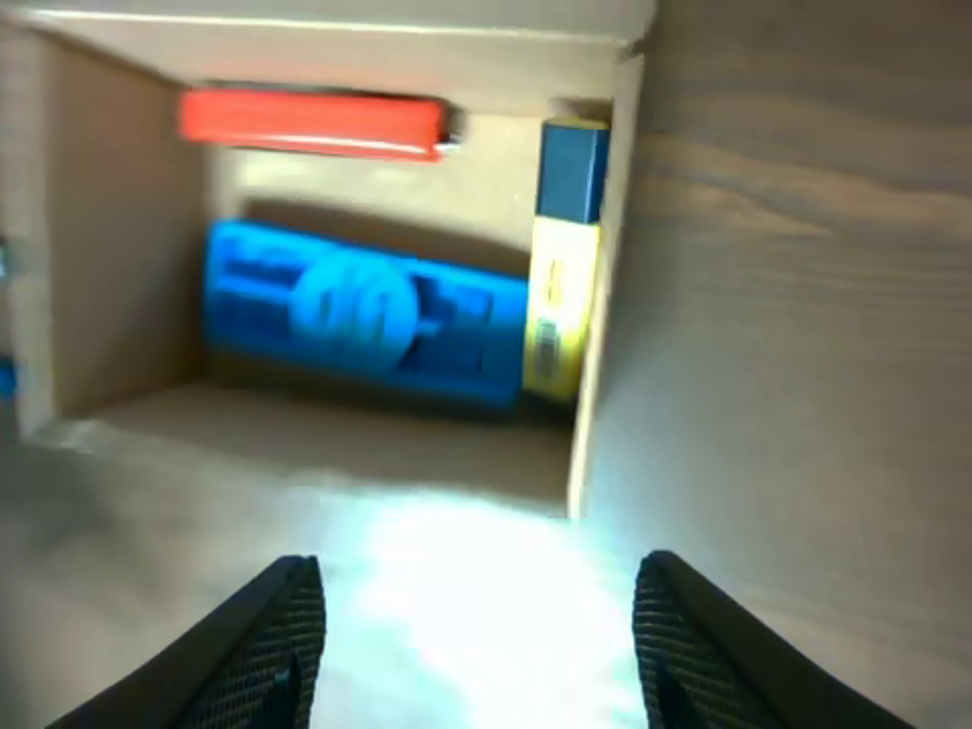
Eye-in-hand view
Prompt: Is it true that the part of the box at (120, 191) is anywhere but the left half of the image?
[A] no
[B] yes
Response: [A]

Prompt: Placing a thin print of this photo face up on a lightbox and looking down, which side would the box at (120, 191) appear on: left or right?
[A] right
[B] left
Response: [B]

